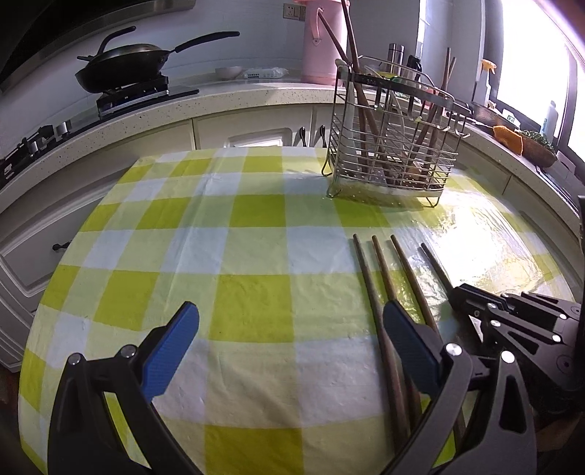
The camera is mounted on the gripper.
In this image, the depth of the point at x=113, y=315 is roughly 5.3in.
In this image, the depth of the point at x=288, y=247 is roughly 7.9in.
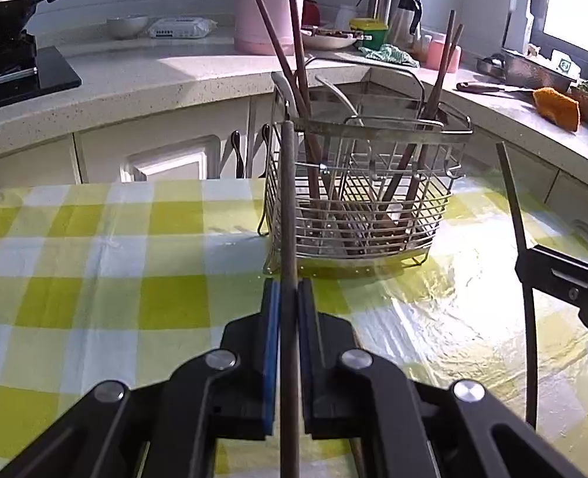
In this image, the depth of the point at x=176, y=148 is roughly 21.0in.
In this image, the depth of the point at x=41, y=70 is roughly 18.4in.
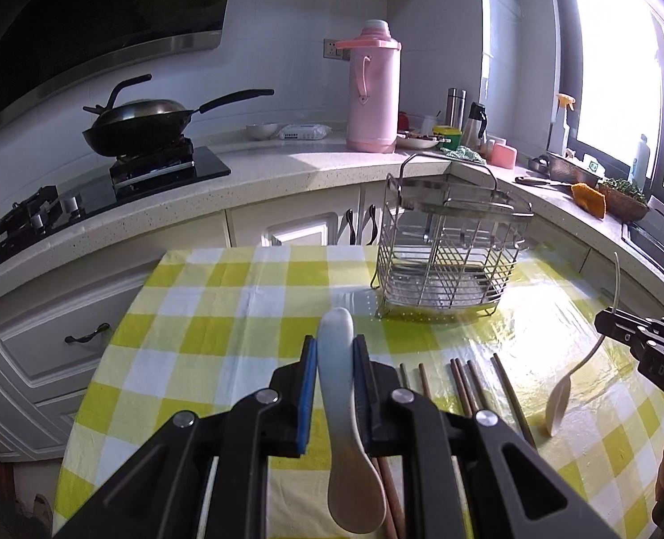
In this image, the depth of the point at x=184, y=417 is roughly 2.6in.
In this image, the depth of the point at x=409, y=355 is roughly 10.5in.
